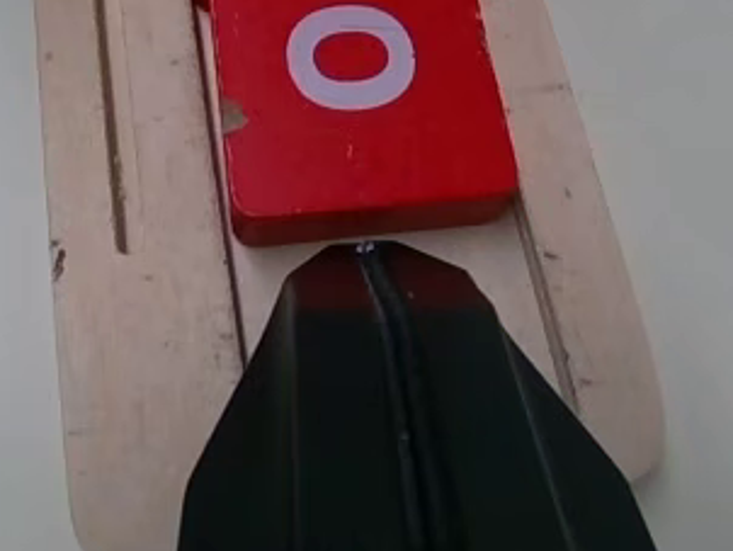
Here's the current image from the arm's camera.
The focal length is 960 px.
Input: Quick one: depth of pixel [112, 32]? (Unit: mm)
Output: ~109 mm
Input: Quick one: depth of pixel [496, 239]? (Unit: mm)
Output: ~108 mm
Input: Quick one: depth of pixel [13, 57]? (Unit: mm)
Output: ~116 mm
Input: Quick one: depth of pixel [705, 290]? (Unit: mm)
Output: ~117 mm
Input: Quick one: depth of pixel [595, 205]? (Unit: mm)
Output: ~112 mm
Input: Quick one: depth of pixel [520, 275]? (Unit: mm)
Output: ~108 mm
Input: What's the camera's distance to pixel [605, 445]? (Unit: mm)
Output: ~105 mm
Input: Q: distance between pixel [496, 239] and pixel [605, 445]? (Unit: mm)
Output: ~24 mm
